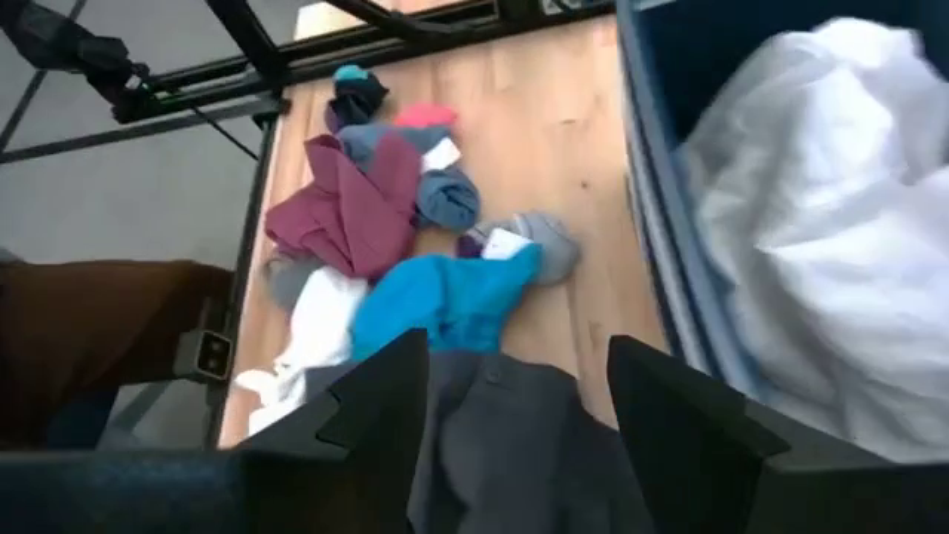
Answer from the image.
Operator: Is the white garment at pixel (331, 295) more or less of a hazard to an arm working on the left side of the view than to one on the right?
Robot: more
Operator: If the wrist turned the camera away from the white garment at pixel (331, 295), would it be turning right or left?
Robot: right
